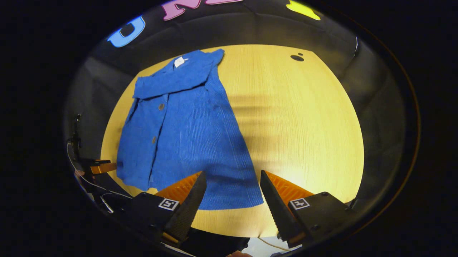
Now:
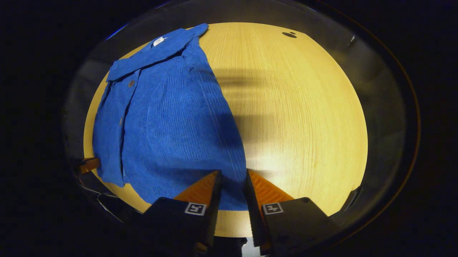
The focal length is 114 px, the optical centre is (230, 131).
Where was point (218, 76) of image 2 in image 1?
[235, 107]
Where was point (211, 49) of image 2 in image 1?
[229, 79]
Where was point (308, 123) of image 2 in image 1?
[307, 143]
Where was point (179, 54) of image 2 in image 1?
[203, 85]
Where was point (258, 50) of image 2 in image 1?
[268, 78]
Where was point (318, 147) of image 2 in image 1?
[315, 163]
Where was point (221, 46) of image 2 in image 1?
[237, 74]
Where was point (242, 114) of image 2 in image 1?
[254, 138]
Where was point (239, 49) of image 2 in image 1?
[252, 77]
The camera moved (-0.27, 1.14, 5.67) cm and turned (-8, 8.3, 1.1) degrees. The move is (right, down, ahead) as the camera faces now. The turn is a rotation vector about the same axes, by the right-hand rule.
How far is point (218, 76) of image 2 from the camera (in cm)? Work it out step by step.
Match in image 1: (235, 107)
Lens distortion: too large to triangulate
Depth ≈ 18.1 cm
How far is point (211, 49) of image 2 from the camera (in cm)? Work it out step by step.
Match in image 1: (229, 79)
Lens distortion: too large to triangulate
Depth ≈ 20.4 cm
